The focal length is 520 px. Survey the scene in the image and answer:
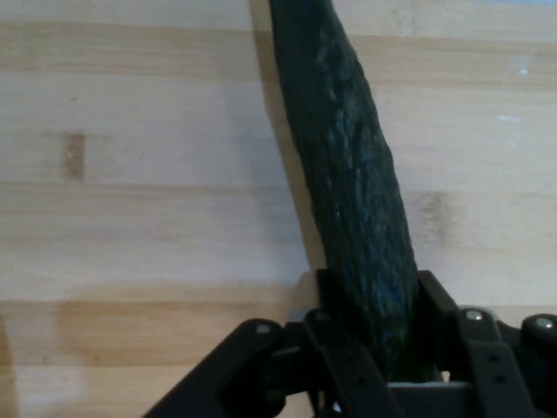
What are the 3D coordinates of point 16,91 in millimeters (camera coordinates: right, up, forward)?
(-111, 50, 226)

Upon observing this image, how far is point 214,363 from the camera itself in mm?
118

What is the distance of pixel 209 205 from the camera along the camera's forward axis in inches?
8.69

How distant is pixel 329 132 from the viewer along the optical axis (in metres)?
0.164

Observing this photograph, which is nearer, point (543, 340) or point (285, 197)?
point (543, 340)

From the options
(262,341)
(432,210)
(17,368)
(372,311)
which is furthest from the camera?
(432,210)

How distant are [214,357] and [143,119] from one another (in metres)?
0.136

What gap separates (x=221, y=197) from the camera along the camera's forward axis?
0.728 ft

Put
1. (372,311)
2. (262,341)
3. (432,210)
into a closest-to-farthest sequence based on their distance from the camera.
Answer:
(262,341), (372,311), (432,210)

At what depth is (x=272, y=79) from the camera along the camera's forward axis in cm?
23.6

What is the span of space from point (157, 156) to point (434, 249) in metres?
0.124

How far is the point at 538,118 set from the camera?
24.0 centimetres

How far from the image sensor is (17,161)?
0.219m

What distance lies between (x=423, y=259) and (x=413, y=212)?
2.0 centimetres

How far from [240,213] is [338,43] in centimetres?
8.3

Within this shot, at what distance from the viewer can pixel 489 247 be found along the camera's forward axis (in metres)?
0.225

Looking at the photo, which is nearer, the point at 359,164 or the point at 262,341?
the point at 262,341

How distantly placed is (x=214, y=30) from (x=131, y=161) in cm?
7.1

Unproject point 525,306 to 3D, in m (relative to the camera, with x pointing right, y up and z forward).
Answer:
(0.102, -0.040, 0.220)

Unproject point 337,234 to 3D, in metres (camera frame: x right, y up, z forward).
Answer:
(0.018, -0.008, 0.163)

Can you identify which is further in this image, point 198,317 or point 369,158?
point 198,317

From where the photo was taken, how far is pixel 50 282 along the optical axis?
209mm

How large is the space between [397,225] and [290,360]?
5.5 centimetres
